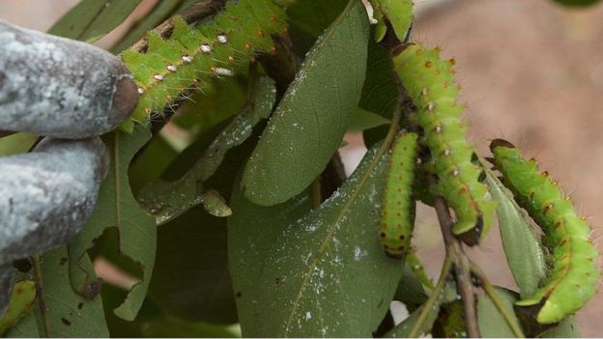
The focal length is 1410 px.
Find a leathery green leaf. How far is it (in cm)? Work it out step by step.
Pixel: (119, 218)
Edges: (115, 313), (125, 133)
Size in pixels = √((125 − 115)² + (313 − 133)²) = 180 px
Real size ≈ 5.6 cm
Distance = focal length × real size ÷ size in pixels = 1410 × 5.6 ÷ 180 = 43.9 cm
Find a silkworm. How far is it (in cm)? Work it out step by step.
Pixel: (556, 236)
Edges: (507, 141), (577, 309)
Size in pixels = √((577 − 507)² + (309 − 141)²) = 182 px
Real size ≈ 5.9 cm
Distance = focal length × real size ÷ size in pixels = 1410 × 5.9 ÷ 182 = 45.7 cm
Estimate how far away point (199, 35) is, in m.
0.457
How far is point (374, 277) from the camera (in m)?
0.427
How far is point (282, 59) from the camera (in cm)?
47.3
